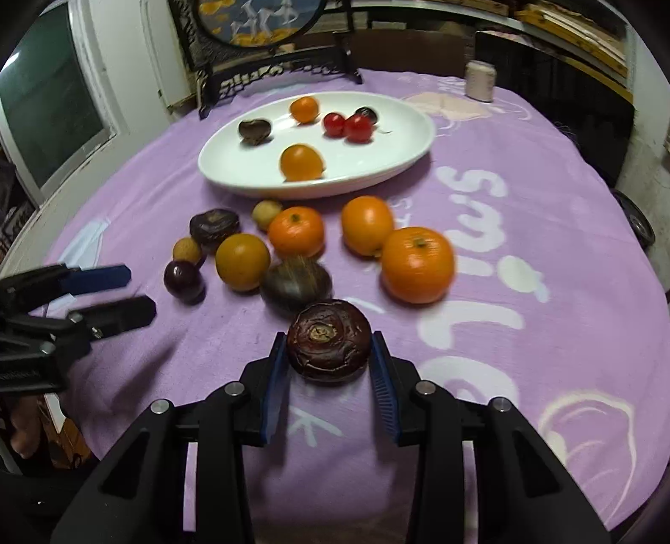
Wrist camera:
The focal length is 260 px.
The picture puts the dark wrinkled fruit at pixel <329, 341> at a depth of 11 cm.
The picture puts the white plate at pixel <403, 159> at a depth of 18 cm.
The picture puts the purple-clothed table at pixel <525, 200> at a depth of 19 cm.
The picture puts the spot at pixel <418, 412> at a depth of 7 cm.
The picture puts the spot at pixel <310, 314> at a depth of 12 cm.
The picture puts the spot at pixel <374, 190> at a depth of 22 cm.
With the spot at pixel <133, 294> set to zero depth, the spot at pixel <397, 106> sits at 11 cm.
Looking through the camera, the spot at pixel <403, 366> is about 9 cm away.
